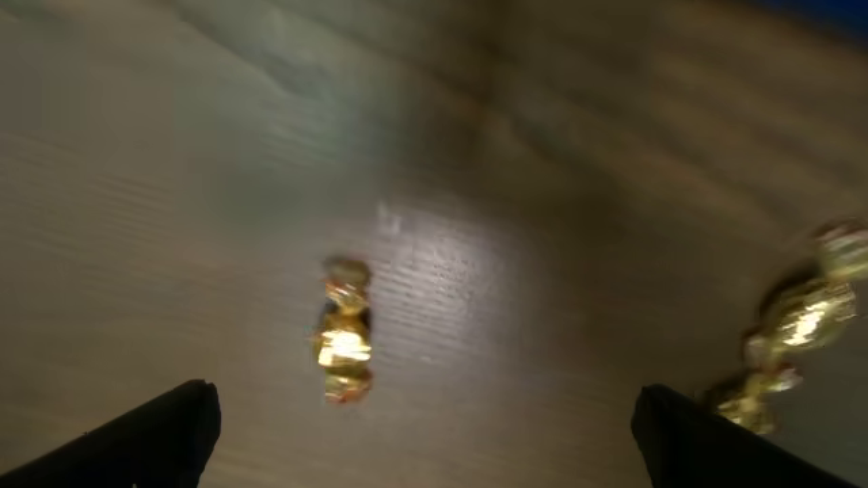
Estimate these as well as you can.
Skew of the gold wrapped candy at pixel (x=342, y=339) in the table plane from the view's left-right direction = 88 deg
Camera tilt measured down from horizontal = 71 deg
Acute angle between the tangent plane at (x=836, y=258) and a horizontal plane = 10 deg
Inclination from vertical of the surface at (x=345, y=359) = 75 deg
